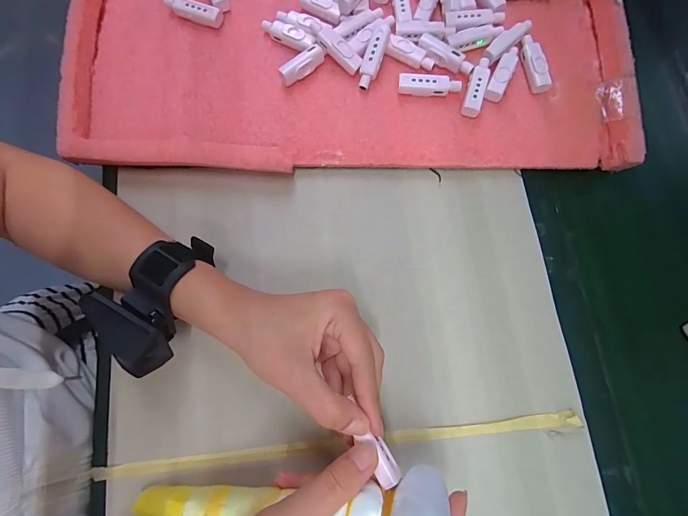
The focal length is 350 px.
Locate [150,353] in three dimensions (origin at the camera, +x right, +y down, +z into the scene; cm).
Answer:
(-12.9, 6.4, 23.2)

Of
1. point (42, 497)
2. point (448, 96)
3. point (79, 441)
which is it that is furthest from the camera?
point (448, 96)

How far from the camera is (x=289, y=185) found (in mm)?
319

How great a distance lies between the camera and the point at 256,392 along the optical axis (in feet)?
0.922

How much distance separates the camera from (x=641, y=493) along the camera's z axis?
0.260 meters

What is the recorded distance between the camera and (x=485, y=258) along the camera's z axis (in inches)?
12.11

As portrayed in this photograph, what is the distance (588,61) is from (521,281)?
0.228 meters

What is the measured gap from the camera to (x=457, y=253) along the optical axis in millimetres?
309

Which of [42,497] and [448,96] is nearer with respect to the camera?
[42,497]

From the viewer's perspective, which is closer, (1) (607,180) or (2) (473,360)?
(2) (473,360)

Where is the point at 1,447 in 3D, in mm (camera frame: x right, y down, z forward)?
(-176, 98, 179)

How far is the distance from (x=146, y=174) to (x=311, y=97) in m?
0.169

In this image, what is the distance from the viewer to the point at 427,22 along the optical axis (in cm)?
32.8

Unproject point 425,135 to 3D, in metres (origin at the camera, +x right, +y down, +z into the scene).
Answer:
(0.074, -0.111, 0.314)

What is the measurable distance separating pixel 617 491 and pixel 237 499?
0.909 ft

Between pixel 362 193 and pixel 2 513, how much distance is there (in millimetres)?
300

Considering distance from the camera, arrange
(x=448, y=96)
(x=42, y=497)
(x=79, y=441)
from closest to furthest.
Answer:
(x=42, y=497), (x=79, y=441), (x=448, y=96)

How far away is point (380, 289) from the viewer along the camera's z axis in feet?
0.992

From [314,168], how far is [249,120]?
0.072m

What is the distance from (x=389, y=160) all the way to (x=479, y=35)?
0.497ft

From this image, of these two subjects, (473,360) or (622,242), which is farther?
(622,242)

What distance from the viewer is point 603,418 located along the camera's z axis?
0.909ft

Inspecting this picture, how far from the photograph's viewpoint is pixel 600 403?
281mm
